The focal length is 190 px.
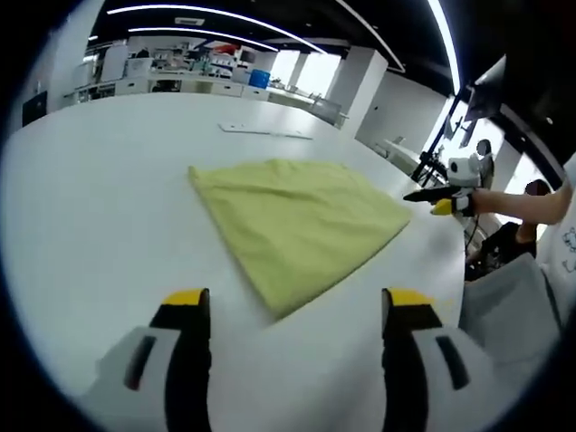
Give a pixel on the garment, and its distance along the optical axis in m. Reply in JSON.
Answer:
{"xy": [301, 220], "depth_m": 0.226}

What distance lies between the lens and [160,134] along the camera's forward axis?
29.5 centimetres

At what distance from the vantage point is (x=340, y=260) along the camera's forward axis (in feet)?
0.639

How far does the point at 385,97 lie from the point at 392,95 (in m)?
0.219

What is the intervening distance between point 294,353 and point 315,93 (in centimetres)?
604.5

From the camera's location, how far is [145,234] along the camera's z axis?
0.141 meters

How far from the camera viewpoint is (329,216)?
9.95 inches

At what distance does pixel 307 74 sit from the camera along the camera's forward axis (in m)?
4.840

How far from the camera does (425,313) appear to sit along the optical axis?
72 millimetres

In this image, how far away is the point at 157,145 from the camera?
262 mm

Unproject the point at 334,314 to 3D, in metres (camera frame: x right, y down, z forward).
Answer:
(0.039, 0.084, 0.143)

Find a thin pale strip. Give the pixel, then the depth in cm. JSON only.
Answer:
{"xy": [266, 131], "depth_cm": 47.3}

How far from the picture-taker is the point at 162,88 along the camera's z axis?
303.7 centimetres

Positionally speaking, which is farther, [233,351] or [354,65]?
[354,65]

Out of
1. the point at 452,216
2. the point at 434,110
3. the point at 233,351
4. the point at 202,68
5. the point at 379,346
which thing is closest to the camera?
the point at 233,351

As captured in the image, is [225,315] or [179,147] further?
[179,147]

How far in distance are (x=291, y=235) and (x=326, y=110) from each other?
2939 millimetres

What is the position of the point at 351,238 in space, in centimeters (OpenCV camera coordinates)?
(8.0, 2.9, 23.1)

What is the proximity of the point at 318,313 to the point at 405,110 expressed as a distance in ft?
17.314
